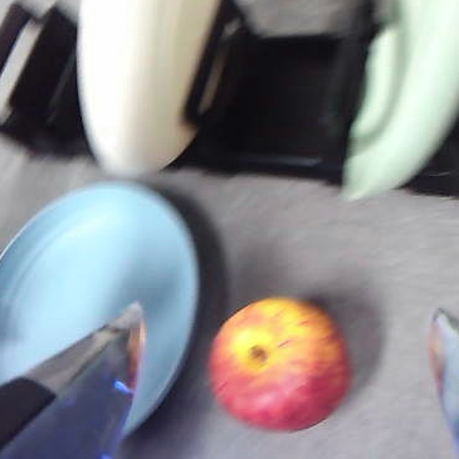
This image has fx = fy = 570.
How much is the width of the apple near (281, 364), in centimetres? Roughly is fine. 8 centimetres
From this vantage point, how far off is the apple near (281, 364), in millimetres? 282 millimetres
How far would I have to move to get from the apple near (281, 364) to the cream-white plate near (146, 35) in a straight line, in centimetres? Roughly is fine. 18 centimetres
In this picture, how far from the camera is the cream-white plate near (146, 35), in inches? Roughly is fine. 11 inches
